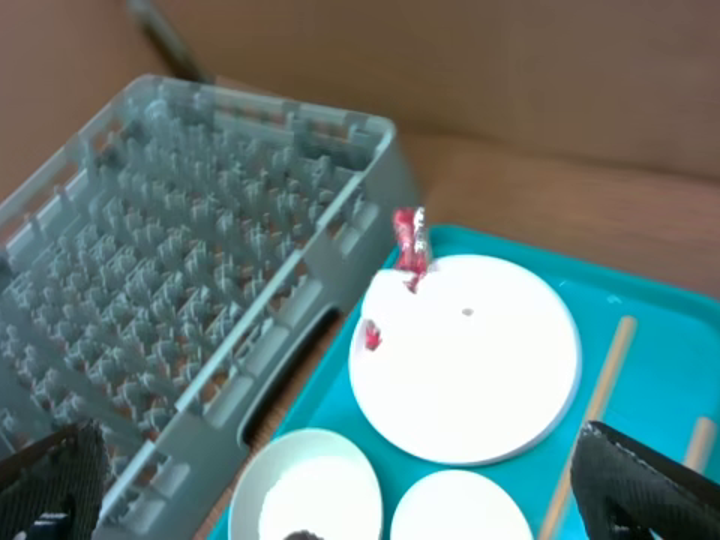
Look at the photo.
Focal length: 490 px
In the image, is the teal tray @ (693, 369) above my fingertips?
Yes
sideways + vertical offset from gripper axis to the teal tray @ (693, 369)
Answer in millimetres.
Right 260mm; down 144mm
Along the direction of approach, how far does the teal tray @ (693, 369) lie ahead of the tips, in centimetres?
22.2cm
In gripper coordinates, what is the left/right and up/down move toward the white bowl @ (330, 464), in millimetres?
Left 8mm; down 240mm
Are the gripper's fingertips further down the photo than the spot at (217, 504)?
No
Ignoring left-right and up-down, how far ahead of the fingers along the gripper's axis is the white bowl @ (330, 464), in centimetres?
22.3cm
